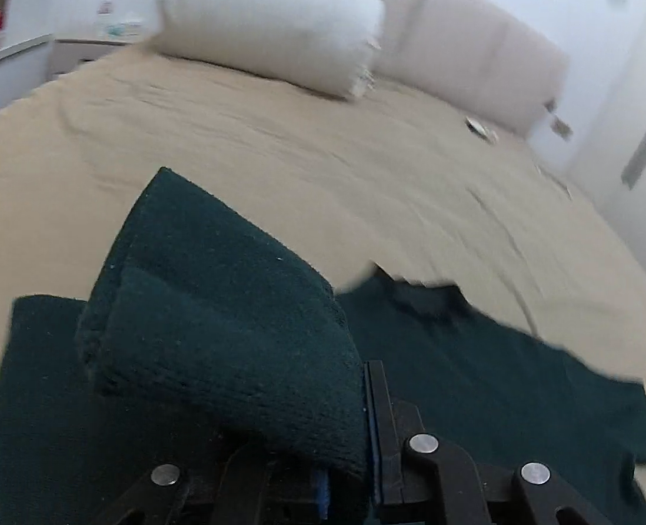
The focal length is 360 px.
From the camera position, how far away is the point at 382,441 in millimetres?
73

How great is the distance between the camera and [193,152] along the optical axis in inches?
19.94

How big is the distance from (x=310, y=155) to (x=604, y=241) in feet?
3.866

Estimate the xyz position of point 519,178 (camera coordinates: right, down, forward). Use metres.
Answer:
(0.676, -0.301, 1.109)

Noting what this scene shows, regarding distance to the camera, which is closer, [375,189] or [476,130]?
[375,189]

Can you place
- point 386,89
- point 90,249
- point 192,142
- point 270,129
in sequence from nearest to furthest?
point 90,249
point 192,142
point 270,129
point 386,89

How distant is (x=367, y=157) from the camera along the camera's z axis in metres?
0.720

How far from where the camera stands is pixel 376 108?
41.39 inches

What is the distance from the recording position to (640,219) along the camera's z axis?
1.367 metres

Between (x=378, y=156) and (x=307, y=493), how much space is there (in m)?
0.749

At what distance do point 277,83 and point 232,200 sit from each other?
564 mm

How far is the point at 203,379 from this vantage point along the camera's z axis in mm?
62

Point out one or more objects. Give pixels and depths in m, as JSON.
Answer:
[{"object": "bed", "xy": [243, 136], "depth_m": 0.602}, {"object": "white pillow", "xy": [272, 12], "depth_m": 0.702}, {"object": "padded headboard", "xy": [478, 53], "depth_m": 1.317}]

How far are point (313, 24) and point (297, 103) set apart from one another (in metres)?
0.204

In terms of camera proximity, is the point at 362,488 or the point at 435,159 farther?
the point at 435,159

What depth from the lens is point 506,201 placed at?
866 millimetres

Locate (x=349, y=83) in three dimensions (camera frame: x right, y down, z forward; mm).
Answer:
(60, -465, 859)

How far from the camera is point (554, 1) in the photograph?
118.5 cm
